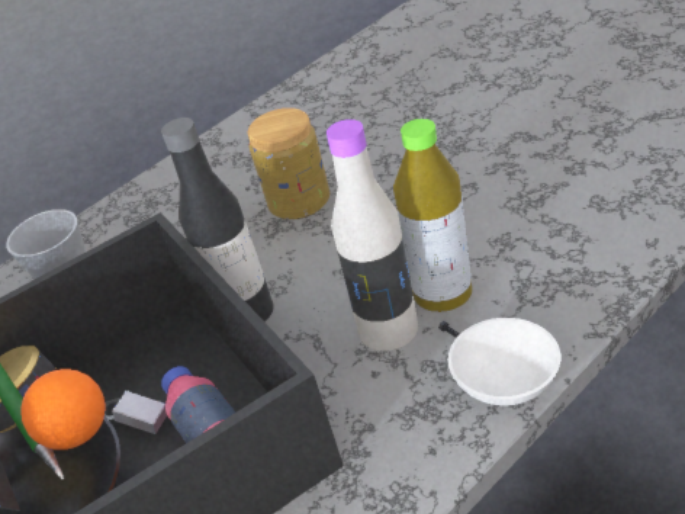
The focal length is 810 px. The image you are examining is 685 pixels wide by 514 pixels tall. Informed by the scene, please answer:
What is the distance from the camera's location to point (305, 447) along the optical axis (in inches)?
25.75

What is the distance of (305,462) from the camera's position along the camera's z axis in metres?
0.663

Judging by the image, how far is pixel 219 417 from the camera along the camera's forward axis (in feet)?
2.272

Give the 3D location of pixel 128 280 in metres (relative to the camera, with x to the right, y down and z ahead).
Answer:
(-0.222, 0.025, 0.834)

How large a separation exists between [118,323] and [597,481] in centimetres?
101.0

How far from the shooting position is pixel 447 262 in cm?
77.4

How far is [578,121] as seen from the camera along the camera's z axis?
1.020 m

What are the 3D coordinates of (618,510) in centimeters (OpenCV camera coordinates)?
(48.8, 44.8, 144.0)

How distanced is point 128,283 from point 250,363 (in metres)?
0.165

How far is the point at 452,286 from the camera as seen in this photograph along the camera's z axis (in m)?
0.795

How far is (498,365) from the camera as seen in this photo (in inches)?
29.25

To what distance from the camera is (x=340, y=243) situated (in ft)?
2.349
